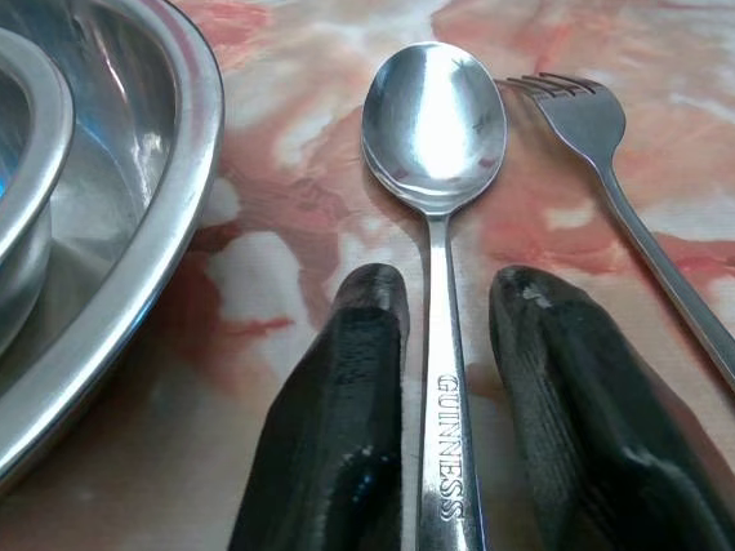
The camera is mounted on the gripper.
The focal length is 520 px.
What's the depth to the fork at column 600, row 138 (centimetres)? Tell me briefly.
Roughly 14.8 centimeters from the viewpoint.
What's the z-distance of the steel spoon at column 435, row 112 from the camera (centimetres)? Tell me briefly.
I'd estimate 14.9 centimeters.
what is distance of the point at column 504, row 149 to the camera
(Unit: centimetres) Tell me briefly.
Roughly 14.8 centimeters.
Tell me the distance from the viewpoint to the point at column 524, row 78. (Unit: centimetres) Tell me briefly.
17.9 centimeters from the camera.
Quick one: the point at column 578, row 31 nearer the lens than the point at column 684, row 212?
No.
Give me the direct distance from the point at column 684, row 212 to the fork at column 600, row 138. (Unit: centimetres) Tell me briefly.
Approximately 3.0 centimeters.
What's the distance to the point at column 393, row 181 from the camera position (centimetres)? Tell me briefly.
I'd estimate 14.3 centimeters.
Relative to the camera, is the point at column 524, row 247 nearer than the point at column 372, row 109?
Yes.
